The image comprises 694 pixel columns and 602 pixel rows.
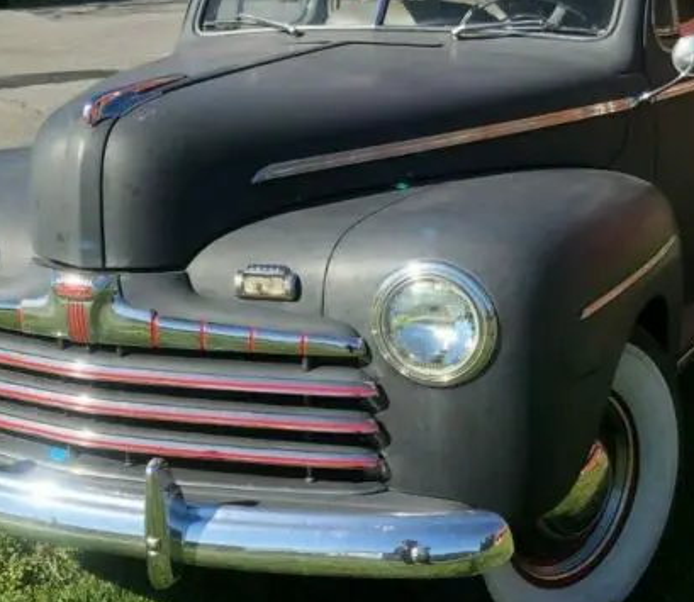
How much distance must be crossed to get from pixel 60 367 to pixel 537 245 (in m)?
1.04

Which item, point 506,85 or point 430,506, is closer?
point 430,506

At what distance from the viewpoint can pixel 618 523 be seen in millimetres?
3098

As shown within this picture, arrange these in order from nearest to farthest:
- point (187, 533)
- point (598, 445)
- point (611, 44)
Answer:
point (187, 533) → point (598, 445) → point (611, 44)

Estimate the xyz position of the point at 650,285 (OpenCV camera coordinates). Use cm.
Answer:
(69, -4, 295)

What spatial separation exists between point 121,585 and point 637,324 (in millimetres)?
1465

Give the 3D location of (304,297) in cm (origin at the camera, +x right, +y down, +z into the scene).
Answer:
(-9, -1, 260)

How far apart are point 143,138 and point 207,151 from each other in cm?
15

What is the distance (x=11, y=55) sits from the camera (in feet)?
53.5

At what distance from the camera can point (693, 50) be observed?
136 inches

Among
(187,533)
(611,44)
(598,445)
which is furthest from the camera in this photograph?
(611,44)

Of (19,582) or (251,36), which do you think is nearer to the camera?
(19,582)

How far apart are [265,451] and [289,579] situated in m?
0.85

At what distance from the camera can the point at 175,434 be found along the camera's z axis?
268 cm

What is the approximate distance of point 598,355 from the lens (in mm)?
2660

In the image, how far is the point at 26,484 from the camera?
2.67 m

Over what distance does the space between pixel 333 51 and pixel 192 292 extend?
117 cm

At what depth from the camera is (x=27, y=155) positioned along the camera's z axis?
11.8 ft

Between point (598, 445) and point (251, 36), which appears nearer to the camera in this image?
point (598, 445)

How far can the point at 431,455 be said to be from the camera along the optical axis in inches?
100

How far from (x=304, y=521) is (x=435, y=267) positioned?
0.55 m

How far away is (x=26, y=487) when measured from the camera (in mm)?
2666

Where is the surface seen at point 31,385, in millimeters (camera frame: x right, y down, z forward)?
(-696, 187, 2814)
